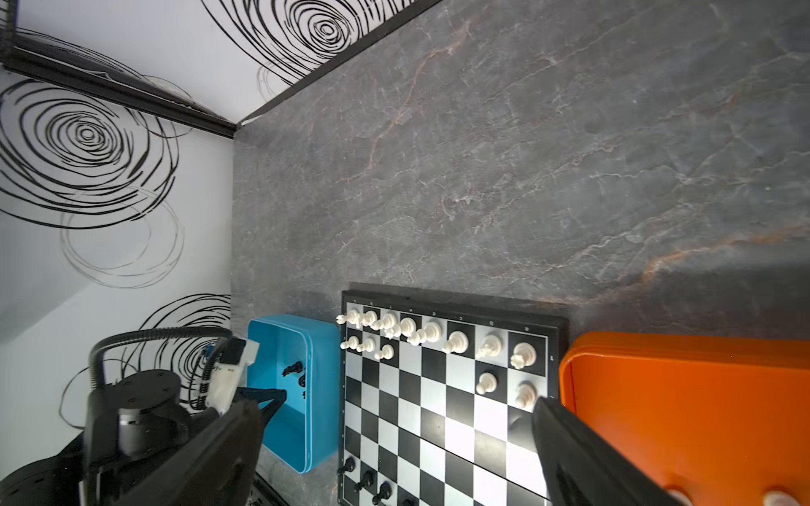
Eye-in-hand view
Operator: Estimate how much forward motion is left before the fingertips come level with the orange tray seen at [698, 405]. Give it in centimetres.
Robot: about 6.5 centimetres
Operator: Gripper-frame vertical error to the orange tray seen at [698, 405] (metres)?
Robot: down: 0.087 metres
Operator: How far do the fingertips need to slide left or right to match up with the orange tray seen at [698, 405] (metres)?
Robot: right: 0.209 metres
